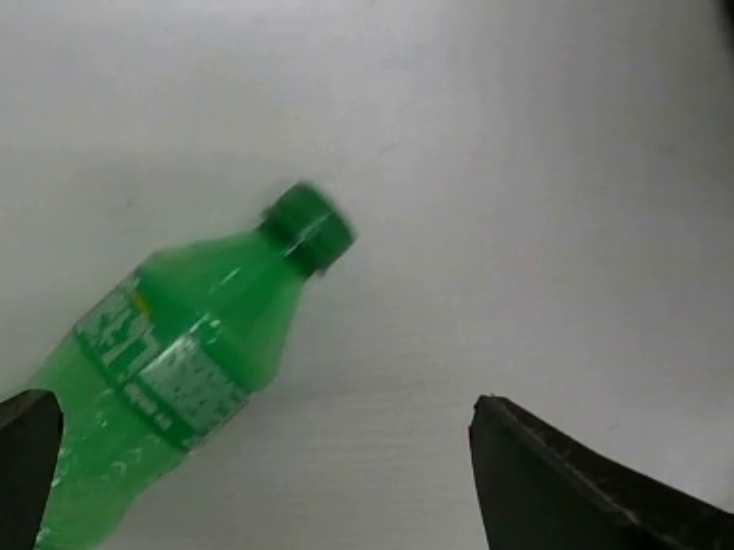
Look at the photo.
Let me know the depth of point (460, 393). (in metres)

0.313

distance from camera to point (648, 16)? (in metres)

0.296

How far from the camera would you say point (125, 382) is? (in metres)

0.206

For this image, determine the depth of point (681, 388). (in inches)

13.0

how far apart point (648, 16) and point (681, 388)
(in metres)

0.151

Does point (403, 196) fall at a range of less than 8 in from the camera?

no

